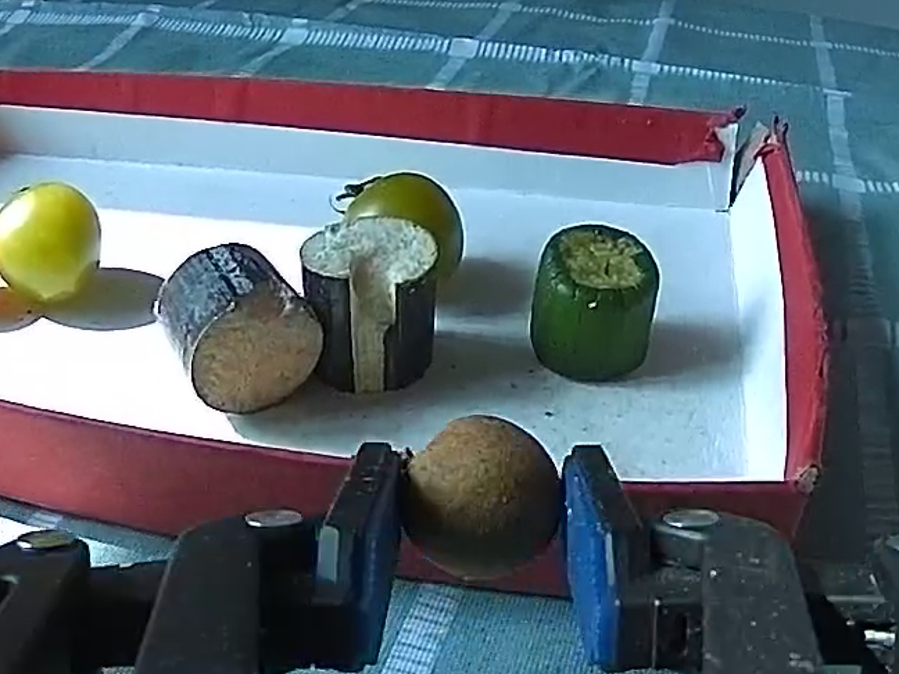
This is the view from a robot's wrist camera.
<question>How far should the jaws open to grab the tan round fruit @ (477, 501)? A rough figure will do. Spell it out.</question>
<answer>two centimetres</answer>
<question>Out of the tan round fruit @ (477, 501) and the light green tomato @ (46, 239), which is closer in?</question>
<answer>the tan round fruit</answer>
